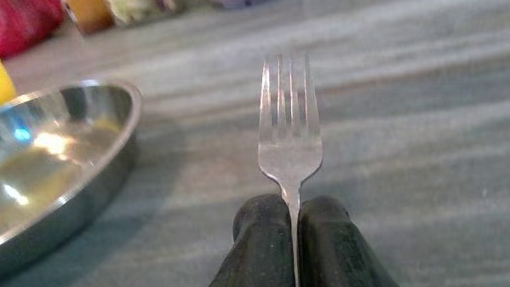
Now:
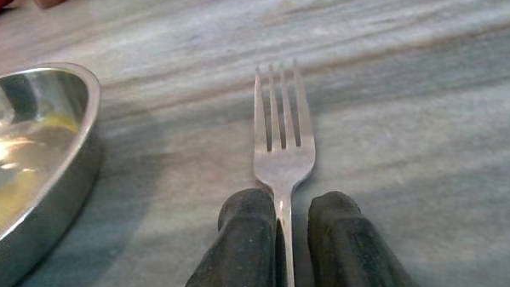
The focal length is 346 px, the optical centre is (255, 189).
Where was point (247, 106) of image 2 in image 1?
[256, 118]
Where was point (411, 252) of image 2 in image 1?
[368, 220]
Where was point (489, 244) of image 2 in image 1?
[424, 216]
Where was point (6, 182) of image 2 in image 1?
[57, 170]
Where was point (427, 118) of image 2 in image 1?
[394, 131]
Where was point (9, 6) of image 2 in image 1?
[54, 33]
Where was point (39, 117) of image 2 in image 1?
[88, 121]
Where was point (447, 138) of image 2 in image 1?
[406, 145]
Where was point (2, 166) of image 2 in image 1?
[55, 157]
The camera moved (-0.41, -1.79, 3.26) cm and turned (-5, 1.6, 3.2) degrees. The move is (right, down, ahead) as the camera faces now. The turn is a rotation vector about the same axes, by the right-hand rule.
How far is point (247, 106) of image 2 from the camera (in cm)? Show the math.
In image 1: (256, 118)
Lens distortion: small
Without the rotation = (256, 118) rotated by (5, -1.6, -3.2) degrees = (241, 86)
Shift in y = 86 - 106 = -20 px
Pixels from centre = 86 - 189 = -103 px
Depth = (focal length * move down - pixels from centre * move ahead) / shift = (346 * (-1.79) - (-103) * 3.26) / (-20) = (-619.34 - (-335.78)) / (-20) = -283.56 / (-20) = 14.2 cm
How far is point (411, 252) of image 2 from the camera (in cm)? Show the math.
In image 1: (368, 220)
Lens distortion: small
Without the rotation = (368, 220) rotated by (5, -1.6, -3.2) degrees = (358, 184)
Shift in y = 184 - 252 = -68 px
Pixels from centre = 184 - 189 = -5 px
Depth = (focal length * move down - pixels from centre * move ahead) / shift = (346 * (-1.79) - (-5) * 3.26) / (-68) = (-619.34 - (-16.3)) / (-68) = -603.04 / (-68) = 8.9 cm
